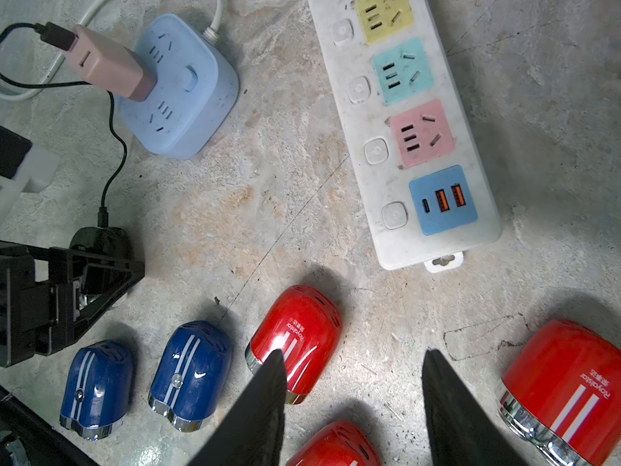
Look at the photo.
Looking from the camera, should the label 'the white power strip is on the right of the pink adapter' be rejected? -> no
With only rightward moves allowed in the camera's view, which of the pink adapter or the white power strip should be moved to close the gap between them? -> the pink adapter
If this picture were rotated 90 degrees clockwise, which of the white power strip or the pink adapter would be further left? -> the white power strip
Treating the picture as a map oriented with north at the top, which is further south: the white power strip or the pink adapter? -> the white power strip
